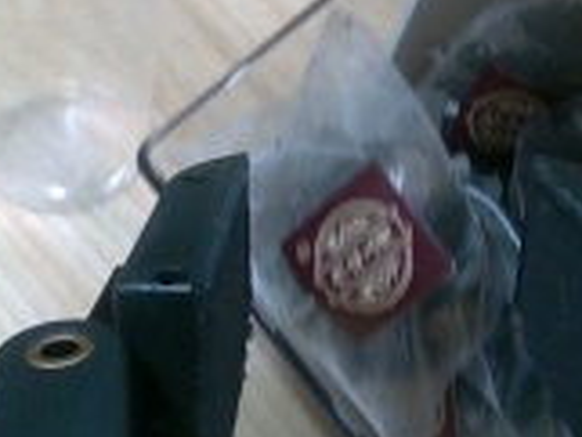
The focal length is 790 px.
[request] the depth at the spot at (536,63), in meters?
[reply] 0.160 meters.
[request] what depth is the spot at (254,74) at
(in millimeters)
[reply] 268 millimeters.
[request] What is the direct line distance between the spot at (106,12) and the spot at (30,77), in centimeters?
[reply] 2.5 centimeters.
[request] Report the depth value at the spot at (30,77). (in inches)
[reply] 7.0 inches.
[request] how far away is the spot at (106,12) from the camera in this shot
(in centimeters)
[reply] 16.8 centimeters.
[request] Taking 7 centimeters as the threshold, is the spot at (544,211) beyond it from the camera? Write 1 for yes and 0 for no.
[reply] 1
